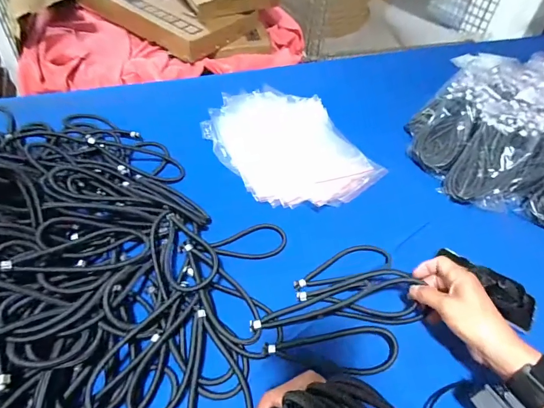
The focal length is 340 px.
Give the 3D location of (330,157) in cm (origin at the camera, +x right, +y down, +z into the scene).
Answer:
(12.2, -9.5, 69.4)

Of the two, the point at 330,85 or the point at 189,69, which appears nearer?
the point at 330,85

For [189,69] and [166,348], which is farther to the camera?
[189,69]

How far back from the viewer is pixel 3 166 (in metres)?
0.468

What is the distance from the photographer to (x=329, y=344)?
46.3 centimetres

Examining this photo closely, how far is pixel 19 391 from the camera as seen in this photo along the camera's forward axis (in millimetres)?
382

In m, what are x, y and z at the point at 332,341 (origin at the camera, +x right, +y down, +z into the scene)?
(0.084, 0.188, 0.465)

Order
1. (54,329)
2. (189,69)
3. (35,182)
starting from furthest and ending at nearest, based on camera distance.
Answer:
(189,69)
(35,182)
(54,329)

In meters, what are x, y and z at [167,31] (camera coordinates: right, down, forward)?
(-0.395, -0.665, 1.368)

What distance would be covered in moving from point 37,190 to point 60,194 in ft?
0.096

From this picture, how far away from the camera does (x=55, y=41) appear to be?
1.373 metres

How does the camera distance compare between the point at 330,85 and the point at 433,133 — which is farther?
the point at 330,85

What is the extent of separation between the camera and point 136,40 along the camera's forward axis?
151.6cm

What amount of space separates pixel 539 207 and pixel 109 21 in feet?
5.608

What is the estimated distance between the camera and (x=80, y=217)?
54.2 centimetres

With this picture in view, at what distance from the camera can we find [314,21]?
1.684 metres

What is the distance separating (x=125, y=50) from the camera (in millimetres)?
1488

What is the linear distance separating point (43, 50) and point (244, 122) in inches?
41.07

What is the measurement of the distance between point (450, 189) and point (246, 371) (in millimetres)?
516

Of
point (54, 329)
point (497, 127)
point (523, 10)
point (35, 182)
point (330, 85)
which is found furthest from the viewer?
point (523, 10)

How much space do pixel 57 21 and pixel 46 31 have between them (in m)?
0.089

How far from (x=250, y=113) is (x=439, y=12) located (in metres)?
2.189

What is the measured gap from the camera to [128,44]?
59.45 inches
